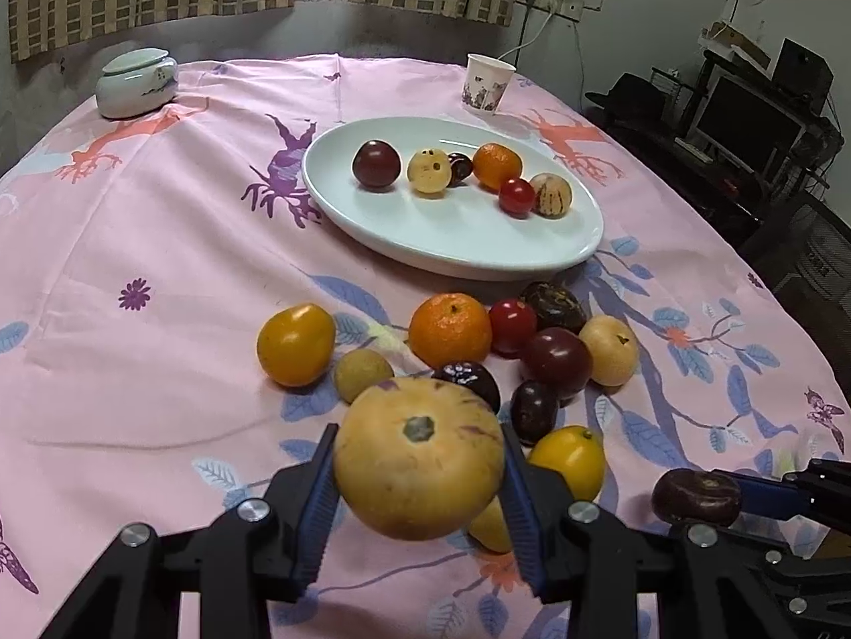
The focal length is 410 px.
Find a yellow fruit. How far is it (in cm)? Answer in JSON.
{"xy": [419, 448], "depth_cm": 9.4}
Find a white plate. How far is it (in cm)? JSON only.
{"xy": [460, 233], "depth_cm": 31.0}
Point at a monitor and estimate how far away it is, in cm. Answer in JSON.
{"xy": [739, 121], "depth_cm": 102.2}
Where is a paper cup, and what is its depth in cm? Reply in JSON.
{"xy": [486, 76], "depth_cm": 49.4}
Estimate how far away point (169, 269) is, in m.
0.244
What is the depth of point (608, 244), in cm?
34.2
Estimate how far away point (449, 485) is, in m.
0.091
